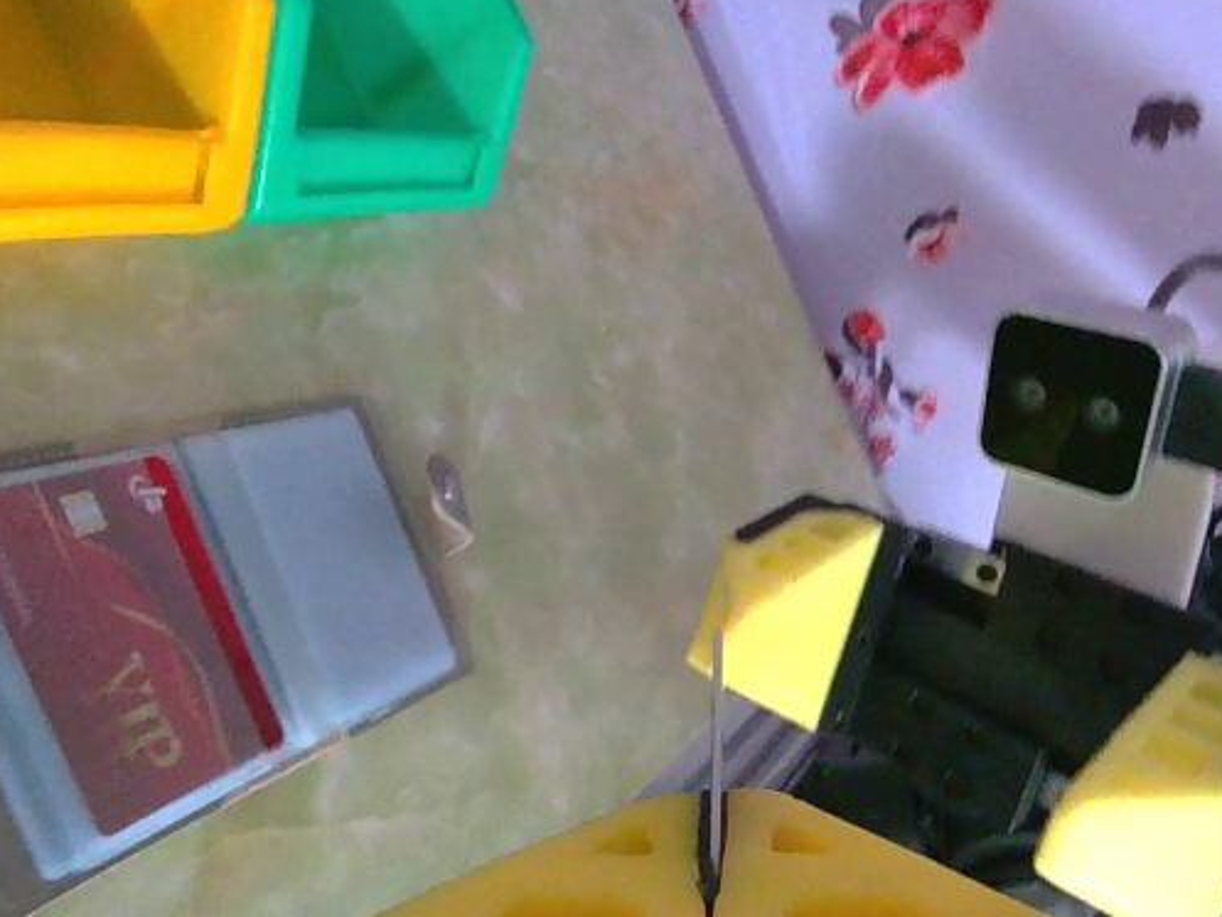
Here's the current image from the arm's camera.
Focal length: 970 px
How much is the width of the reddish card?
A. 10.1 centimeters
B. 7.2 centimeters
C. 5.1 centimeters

C

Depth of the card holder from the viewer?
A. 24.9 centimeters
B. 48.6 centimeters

A

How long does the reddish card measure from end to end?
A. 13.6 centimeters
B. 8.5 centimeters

B

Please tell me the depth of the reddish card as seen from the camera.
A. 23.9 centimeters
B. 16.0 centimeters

A

